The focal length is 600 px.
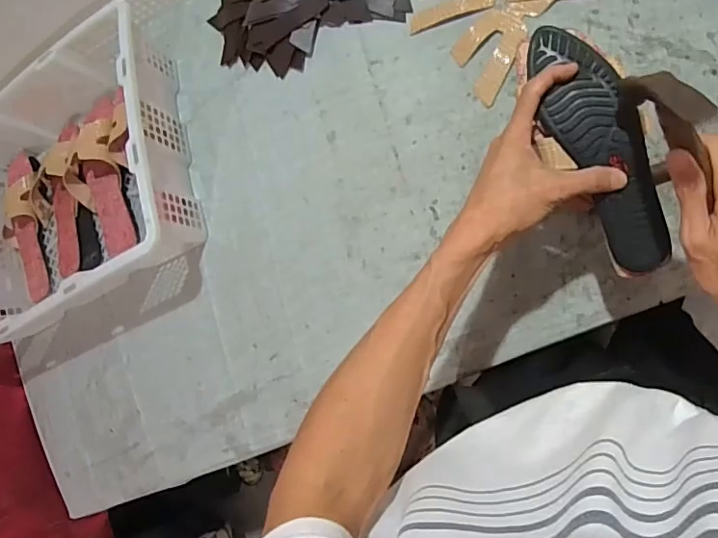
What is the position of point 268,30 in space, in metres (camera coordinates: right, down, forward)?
(-0.135, -0.310, 0.735)

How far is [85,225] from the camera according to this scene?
33.52 inches

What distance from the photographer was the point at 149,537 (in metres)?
1.315

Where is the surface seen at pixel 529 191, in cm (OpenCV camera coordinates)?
(13.2, -6.2, 45.1)

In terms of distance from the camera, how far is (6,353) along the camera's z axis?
35.87 inches

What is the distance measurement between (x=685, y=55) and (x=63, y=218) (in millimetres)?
903

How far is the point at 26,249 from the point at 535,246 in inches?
31.29

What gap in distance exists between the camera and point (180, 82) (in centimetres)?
82.6

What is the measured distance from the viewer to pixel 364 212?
72.0 centimetres

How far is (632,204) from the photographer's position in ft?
1.536

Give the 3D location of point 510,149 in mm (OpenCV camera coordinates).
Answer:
(118, -97, 462)

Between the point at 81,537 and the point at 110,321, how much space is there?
42.8 centimetres

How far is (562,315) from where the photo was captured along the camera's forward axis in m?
0.630

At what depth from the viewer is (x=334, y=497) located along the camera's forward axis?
1.229ft

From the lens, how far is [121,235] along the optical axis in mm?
816

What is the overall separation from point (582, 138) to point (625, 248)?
4.13 inches
